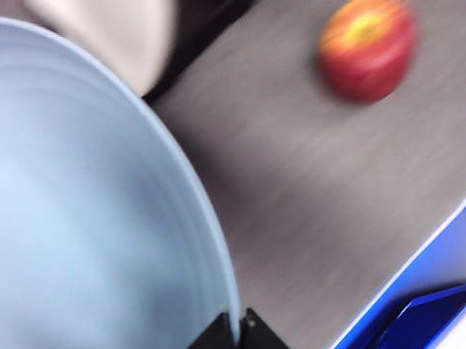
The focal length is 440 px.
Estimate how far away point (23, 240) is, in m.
0.177
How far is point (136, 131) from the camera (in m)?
0.144
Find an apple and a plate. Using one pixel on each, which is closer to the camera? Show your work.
Apple: at (368, 41), depth ≈ 32.6 cm
Plate: at (75, 262), depth ≈ 17.4 cm
Compare the depths: 17.4 < 32.6
Closer to the camera: plate
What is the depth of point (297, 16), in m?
0.415
